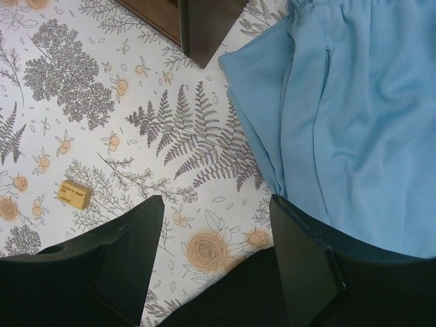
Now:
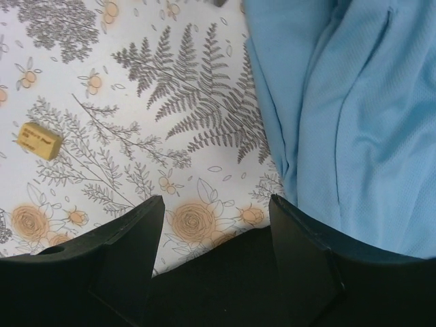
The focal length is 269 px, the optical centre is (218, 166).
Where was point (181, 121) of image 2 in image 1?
[185, 162]
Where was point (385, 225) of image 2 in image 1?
[379, 229]
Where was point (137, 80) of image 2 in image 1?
[146, 134]
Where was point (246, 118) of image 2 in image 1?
[239, 152]
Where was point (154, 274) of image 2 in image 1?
[177, 306]
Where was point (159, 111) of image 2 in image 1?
[166, 156]
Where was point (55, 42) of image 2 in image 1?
[83, 116]
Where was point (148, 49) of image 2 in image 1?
[153, 109]
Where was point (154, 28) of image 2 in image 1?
[155, 93]
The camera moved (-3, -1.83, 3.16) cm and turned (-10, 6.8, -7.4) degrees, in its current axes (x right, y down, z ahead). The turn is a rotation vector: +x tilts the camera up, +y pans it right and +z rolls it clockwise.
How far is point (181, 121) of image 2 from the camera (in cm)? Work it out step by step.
Same point in image 1: (185, 162)
Lens distortion: small
Corrected for the turn = (185, 162) rotated by (10, -6.8, 7.4) degrees = (155, 107)
Disparity in x = 155 - 181 = -26 px
Pixels from centre = 155 - 218 = -63 px
Depth = (focal length * move right - pixels from centre * move ahead) / disparity = (269 * (-3) - (-63) * 3.16) / (-26) = (-807 - (-199.08)) / (-26) = -607.92 / (-26) = 23.4 cm
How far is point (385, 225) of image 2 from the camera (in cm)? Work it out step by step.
Same point in image 1: (379, 229)
Lens distortion: small
Corrected for the turn = (379, 229) rotated by (10, -6.8, 7.4) degrees = (329, 195)
Disparity in x = 329 - 385 = -56 px
Pixels from centre = 329 - 218 = 111 px
Depth = (focal length * move right - pixels from centre * move ahead) / disparity = (269 * (-3) - 111 * 3.16) / (-56) = (-807 - 350.76) / (-56) = -1157.76 / (-56) = 20.7 cm
